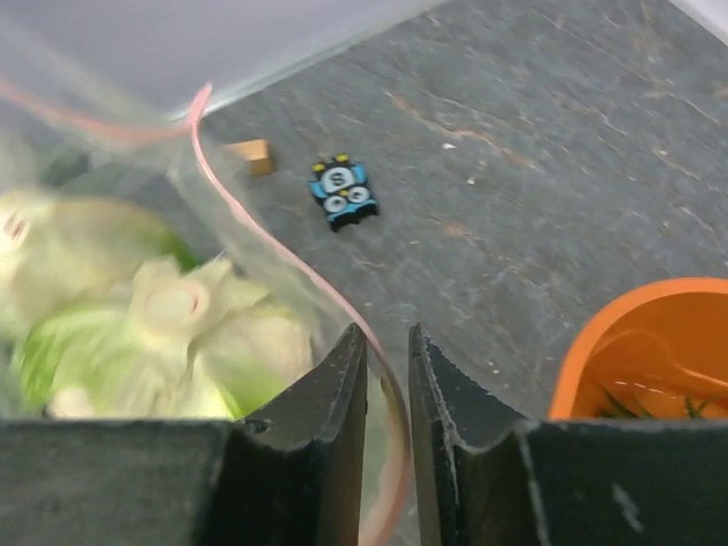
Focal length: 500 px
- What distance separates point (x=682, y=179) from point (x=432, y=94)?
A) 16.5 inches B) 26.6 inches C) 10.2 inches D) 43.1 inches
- C) 10.2 inches
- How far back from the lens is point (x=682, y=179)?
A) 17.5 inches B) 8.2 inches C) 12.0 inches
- A) 17.5 inches
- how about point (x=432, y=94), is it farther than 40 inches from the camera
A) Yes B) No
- B) No
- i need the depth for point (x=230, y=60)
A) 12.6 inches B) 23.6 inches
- B) 23.6 inches
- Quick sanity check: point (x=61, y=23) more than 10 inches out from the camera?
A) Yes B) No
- A) Yes
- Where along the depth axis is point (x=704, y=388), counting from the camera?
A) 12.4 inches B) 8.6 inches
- A) 12.4 inches
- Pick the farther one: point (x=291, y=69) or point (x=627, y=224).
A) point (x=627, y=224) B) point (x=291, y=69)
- B) point (x=291, y=69)
